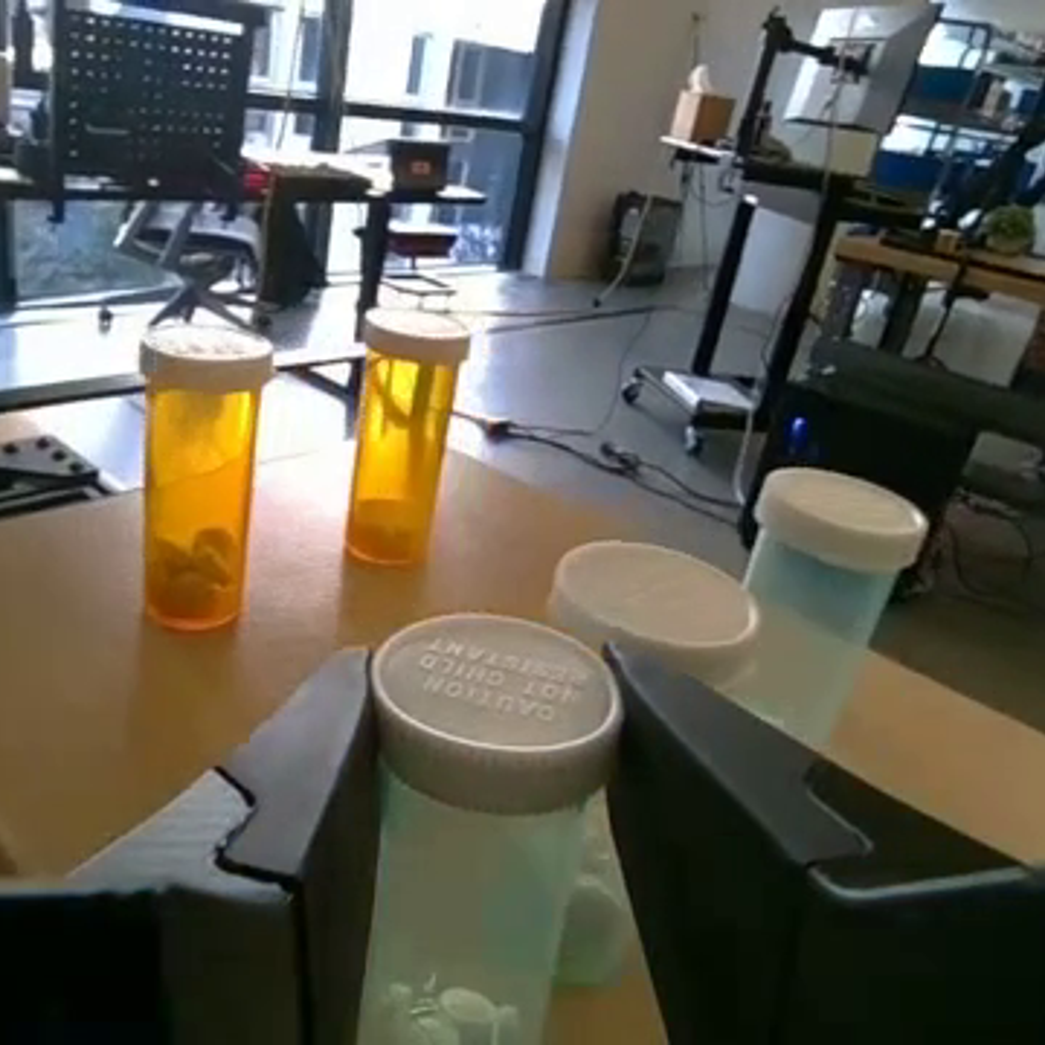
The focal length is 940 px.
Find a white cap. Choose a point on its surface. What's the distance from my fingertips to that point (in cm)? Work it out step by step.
Where the fingertips would meet: at (500, 684), depth ≈ 10.9 cm
White cap: at (489, 686), depth ≈ 9.5 cm
Forward = object depth - fingertip depth = 9.5 - 10.9 = -1.4 cm
Right of the fingertips ≈ -0.2 cm
Down from the fingertips ≈ -0.2 cm
Total distance = √(forward² + right² + down²) = √((-1.4)² + (-0.2)² + (-0.2)²) = 1.4 cm
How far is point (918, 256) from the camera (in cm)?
240.1
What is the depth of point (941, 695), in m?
0.23
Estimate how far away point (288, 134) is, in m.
3.89
